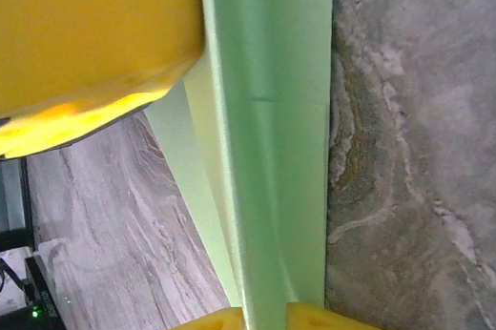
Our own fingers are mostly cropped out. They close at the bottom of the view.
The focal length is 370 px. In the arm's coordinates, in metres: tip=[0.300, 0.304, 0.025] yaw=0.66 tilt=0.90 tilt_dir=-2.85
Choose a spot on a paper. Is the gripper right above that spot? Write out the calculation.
Paper: at (271, 96)
Going straight down, the gripper lands at: (277, 317)
Offset right in the picture ≈ 0.001 m
Offset up in the picture ≈ 0.055 m
Picture right, in the arm's axes = (cos(yaw), sin(yaw)) = (cos(0.66), sin(0.66)) = (0.790, 0.613)
Picture up, in the arm's axes = (-sin(yaw), cos(yaw)) = (-0.613, 0.790)
Move = offset right · picture right + offset up · picture up = 0.001 · (0.790, 0.613) + 0.055 · (-0.613, 0.790) = (-0.033, 0.044) m
New position = tip + move = (0.300, 0.304) + (-0.033, 0.044) = (0.267, 0.348) m
Distance to move = √((-0.033)² + 0.044²) = 0.055 m
Lined up (within 0.02 m)? 0.055 ≥ 0.02, so no
